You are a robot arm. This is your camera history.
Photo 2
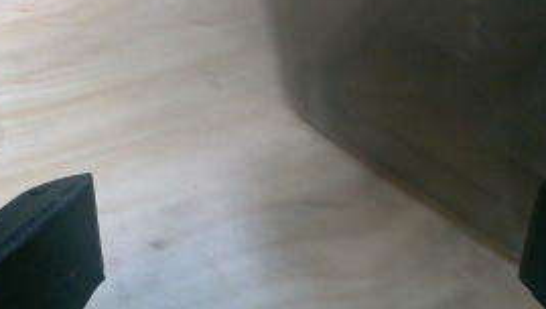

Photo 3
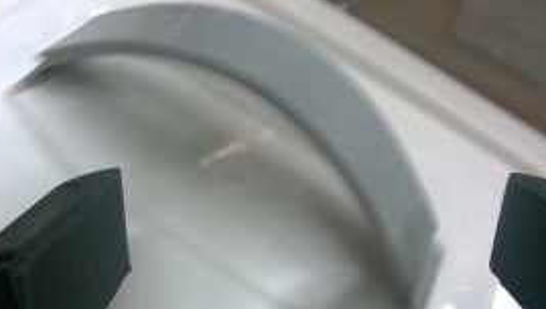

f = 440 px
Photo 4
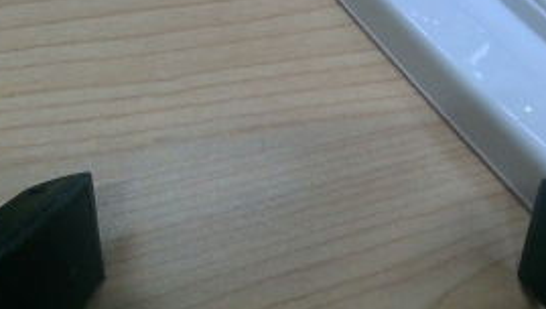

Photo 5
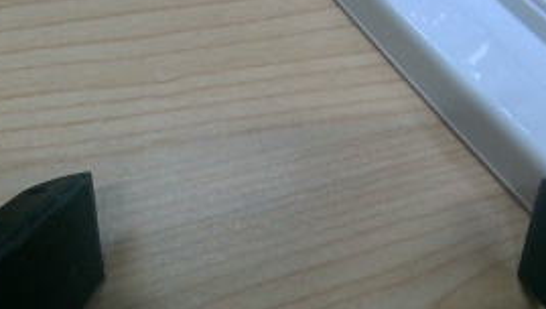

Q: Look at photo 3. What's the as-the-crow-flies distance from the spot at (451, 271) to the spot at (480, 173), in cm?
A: 4.3 centimeters
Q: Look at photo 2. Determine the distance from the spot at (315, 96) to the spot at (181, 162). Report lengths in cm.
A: 5.8 centimeters
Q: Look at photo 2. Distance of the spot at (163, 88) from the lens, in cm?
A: 18.2 centimeters
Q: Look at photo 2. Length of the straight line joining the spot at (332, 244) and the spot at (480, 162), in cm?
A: 6.1 centimeters
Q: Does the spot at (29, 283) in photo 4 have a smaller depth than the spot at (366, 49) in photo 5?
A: Yep
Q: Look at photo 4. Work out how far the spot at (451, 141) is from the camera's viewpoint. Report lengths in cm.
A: 11.4 centimeters
